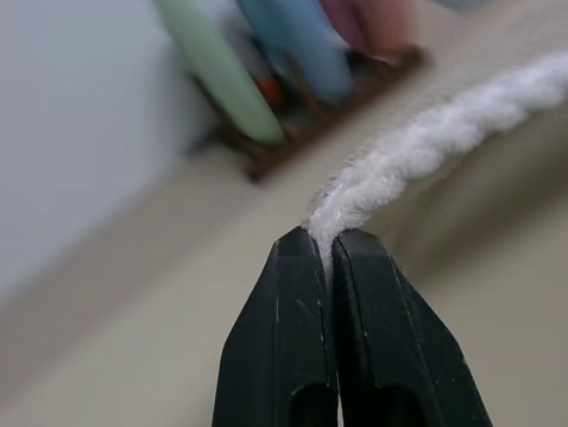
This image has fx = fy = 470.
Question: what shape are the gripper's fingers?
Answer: they're angular and wedge-like, getting narrower toward the tips.

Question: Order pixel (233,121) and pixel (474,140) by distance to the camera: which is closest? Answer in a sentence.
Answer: Of pixel (233,121) and pixel (474,140), the shallower in depth is pixel (474,140).

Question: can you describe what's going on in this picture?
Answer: a dark gripper is pinching a thick white twisted rope above a pale beige surface. behind it, out of focus, a brown rack holds green, blue and pinkish objects next to a light grey wall or panel. the background looks tilted in the frame.

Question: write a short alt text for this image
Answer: close-up of a black gripper holding a white rope, with a blurry rack of pastel-coloured items behind.

